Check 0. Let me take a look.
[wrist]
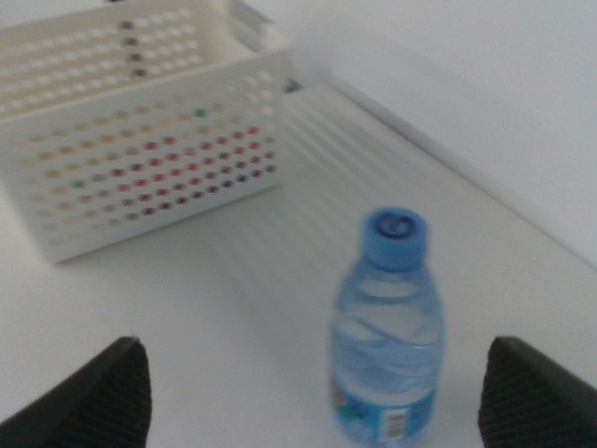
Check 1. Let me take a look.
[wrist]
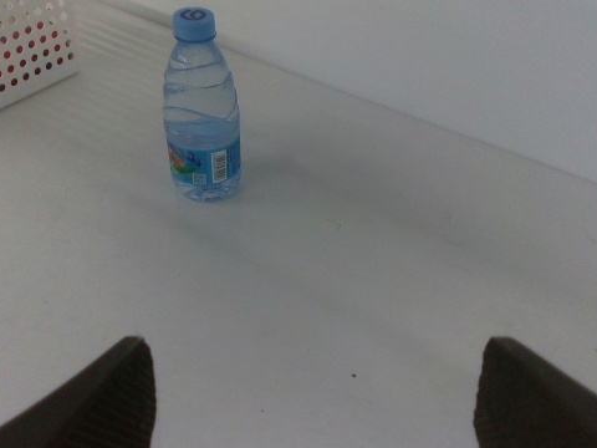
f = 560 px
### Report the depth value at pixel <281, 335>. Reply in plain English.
Relative to the camera, pixel <281, 335> sits at a depth of 42.2 centimeters.

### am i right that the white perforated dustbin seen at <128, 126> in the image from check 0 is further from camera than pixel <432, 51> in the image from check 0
no

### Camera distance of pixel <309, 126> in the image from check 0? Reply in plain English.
Measured from the camera, pixel <309, 126> in the image from check 0 is 66.4 centimeters away.

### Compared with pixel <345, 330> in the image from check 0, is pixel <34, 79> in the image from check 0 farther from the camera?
yes

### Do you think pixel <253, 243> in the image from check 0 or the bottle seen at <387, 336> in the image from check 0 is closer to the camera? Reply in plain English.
Between pixel <253, 243> in the image from check 0 and the bottle seen at <387, 336> in the image from check 0, the one that comes first in depth is the bottle seen at <387, 336> in the image from check 0.

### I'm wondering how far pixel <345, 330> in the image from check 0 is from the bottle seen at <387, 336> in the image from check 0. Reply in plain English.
From the bottle seen at <387, 336> in the image from check 0 to pixel <345, 330> in the image from check 0 it is 2.4 centimeters.

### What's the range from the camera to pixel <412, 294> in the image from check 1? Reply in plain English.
The depth at pixel <412, 294> in the image from check 1 is 45.9 centimeters.

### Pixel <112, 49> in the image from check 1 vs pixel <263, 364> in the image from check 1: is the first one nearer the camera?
no

